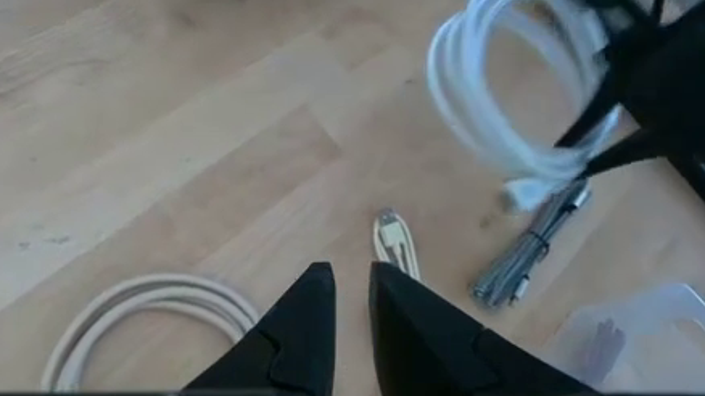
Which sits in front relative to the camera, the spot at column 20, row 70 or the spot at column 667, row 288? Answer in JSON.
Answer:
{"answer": "spot at column 20, row 70"}
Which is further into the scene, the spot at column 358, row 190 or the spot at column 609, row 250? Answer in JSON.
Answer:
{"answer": "spot at column 609, row 250"}
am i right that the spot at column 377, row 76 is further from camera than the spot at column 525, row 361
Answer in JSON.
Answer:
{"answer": true}
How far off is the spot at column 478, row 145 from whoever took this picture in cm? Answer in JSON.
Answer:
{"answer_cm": 32.1}
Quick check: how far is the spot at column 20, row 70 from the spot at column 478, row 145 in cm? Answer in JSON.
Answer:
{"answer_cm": 29.5}
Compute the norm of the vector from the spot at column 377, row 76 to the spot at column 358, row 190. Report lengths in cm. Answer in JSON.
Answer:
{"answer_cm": 10.2}
